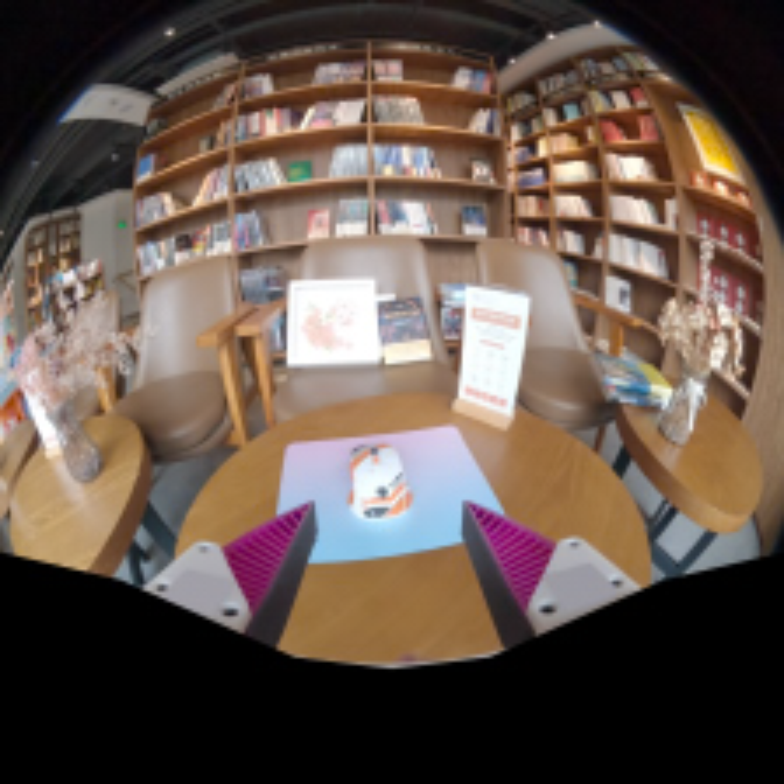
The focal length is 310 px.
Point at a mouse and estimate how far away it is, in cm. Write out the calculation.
Location: (379, 488)
Edges: (351, 481), (404, 481)
Size in the image = 404 - 351 = 53 px
True size ≈ 5.7 cm
Distance = focal length × true size / size in the image = 310 × 5.7 / 53 = 33.3 cm
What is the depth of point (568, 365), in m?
0.92
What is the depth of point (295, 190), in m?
1.54
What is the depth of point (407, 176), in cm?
146.5
